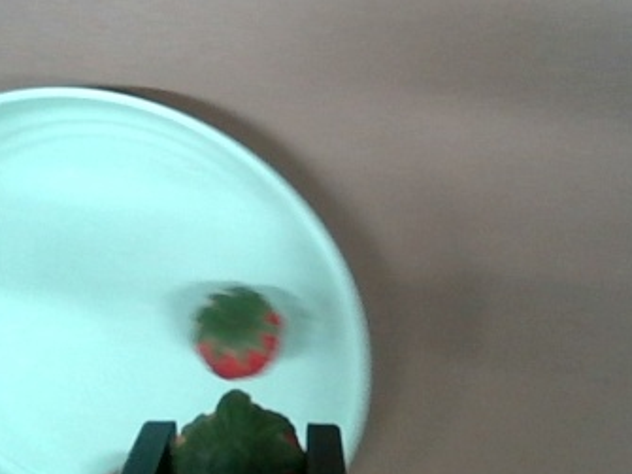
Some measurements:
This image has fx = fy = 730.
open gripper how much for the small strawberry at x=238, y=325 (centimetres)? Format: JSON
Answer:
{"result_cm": 3.1}
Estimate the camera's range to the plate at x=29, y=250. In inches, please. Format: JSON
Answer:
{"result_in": 10.9}
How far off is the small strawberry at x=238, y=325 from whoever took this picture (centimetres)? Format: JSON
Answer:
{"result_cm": 25.2}
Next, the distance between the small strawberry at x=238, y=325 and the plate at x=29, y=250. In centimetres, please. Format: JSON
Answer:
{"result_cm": 8.9}
